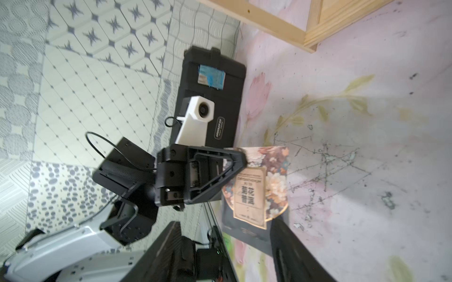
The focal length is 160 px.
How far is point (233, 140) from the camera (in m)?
0.472
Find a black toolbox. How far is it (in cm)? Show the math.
Location: (226, 98)
Endpoints: (178, 91), (240, 102)
Apparent size = sqrt((240 - 178)^2 + (102 - 91)^2) = 63 px
True size ≈ 17.8 cm
Distance = focal length * true size / apparent size = 160 * 17.8 / 63 = 45.2 cm
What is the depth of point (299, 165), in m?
0.232
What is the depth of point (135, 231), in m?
0.256
